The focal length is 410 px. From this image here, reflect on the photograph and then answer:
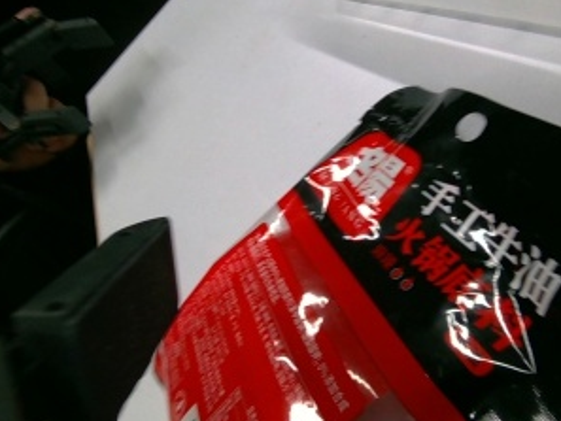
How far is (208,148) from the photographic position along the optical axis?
250 millimetres

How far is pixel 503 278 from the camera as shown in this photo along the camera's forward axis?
0.291 feet

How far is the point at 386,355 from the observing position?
97mm

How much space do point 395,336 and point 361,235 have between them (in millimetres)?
30

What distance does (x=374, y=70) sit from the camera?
179mm

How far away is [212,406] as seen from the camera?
4.63 inches

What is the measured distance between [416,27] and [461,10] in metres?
0.027

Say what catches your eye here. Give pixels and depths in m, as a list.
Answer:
- pouch [410,287]: 0.100 m

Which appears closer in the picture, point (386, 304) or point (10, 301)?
point (386, 304)

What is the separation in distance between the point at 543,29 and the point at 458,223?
78 mm

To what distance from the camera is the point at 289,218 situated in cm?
13.5

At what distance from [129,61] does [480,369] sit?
1.566 feet

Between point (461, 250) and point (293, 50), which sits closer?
point (461, 250)

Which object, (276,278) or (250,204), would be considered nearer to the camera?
(276,278)

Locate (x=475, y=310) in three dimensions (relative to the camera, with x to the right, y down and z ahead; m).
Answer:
(0.044, 0.023, 0.089)

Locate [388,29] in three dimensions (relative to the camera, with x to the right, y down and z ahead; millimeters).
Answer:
(50, -85, 186)

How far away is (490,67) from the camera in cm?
13.7

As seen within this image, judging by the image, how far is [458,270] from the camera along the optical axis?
0.312ft
